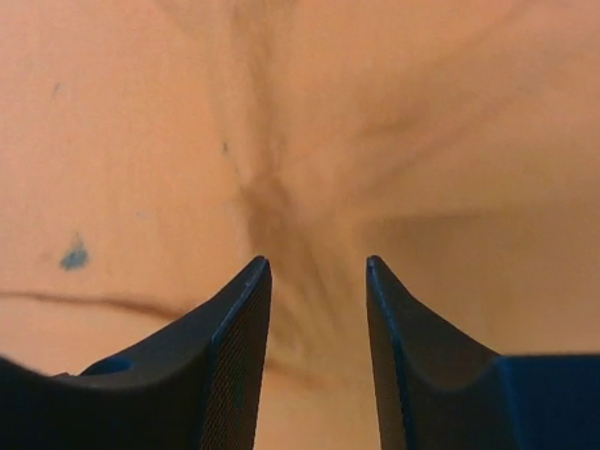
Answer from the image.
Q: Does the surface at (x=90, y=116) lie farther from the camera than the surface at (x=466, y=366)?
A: Yep
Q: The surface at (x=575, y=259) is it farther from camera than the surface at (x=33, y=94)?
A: Nope
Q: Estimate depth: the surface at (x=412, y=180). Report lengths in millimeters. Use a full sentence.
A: The z-distance from the camera to the surface at (x=412, y=180) is 177 millimeters.
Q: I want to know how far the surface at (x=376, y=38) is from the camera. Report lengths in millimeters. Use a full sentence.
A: The surface at (x=376, y=38) lies at roughly 173 millimeters from the camera.
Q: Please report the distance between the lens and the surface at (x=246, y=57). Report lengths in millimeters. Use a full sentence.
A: Measured from the camera, the surface at (x=246, y=57) is 197 millimeters away.
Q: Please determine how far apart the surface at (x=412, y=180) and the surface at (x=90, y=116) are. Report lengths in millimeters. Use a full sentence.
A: The 3D distance between the surface at (x=412, y=180) and the surface at (x=90, y=116) comes to 152 millimeters.
